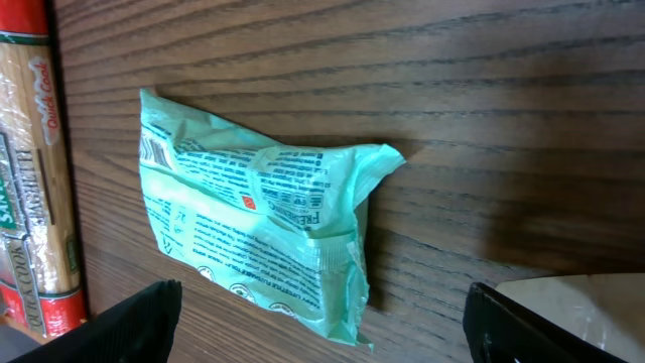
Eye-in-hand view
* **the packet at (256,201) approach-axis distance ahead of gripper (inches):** 1.0
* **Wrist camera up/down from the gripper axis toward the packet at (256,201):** up
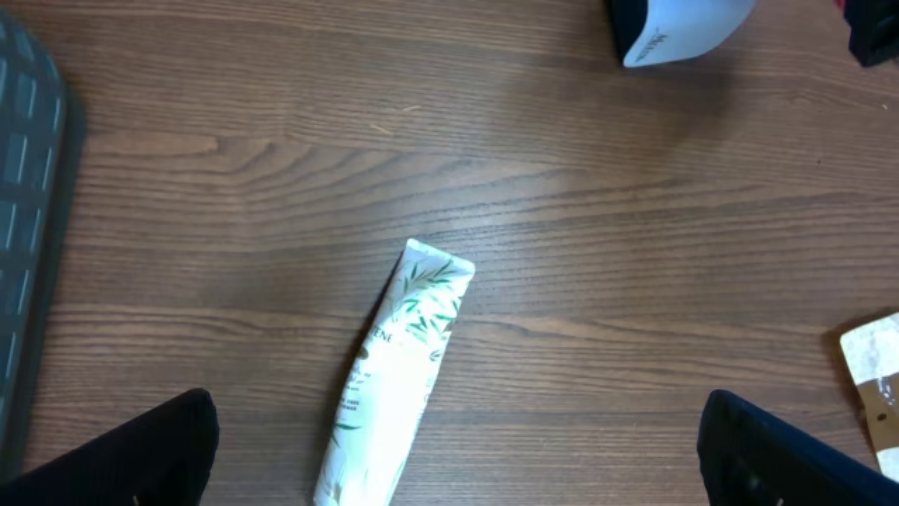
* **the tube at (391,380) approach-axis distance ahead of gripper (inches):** 6.1
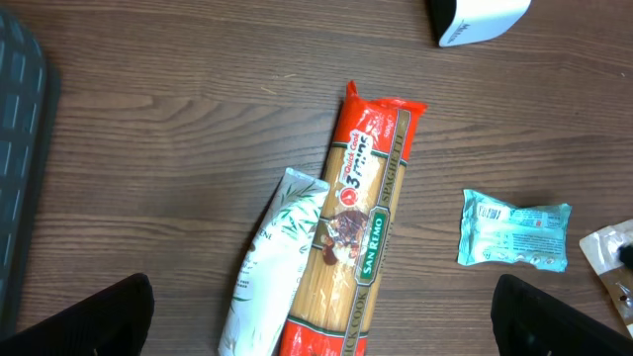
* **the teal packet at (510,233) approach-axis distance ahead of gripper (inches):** 8.6
